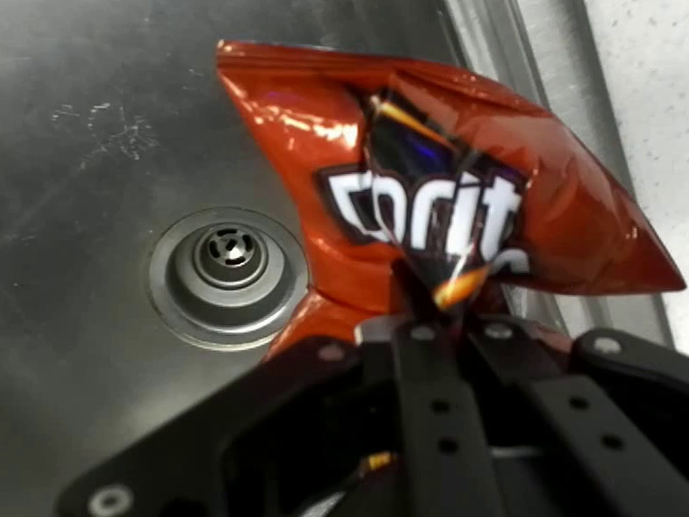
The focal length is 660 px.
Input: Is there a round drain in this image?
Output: yes
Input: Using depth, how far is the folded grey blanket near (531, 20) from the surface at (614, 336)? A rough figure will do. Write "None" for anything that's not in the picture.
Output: None
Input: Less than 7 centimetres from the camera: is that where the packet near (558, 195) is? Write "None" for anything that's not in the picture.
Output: no
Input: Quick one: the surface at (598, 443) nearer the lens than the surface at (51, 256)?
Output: yes
